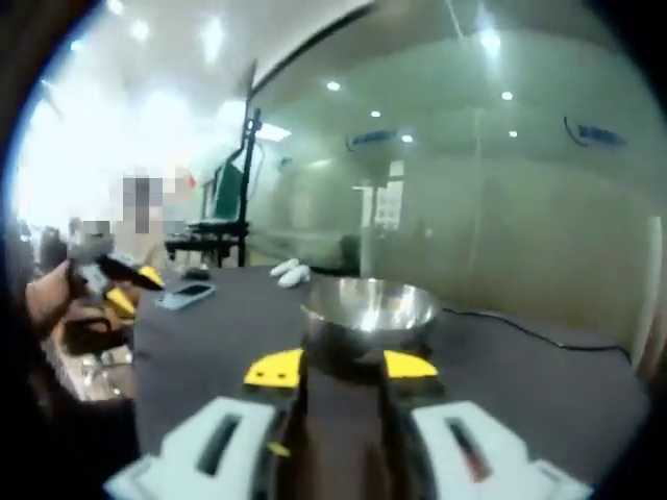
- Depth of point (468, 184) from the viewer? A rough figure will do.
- about 51 cm
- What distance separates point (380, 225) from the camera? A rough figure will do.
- about 75 cm
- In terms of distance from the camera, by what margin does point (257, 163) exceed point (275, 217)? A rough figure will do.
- about 23 cm
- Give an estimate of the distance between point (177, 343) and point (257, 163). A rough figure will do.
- about 156 cm
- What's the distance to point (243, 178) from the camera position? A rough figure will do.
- about 89 cm
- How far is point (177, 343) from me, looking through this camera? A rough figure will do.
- about 24 cm
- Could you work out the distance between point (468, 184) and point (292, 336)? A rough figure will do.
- about 57 cm
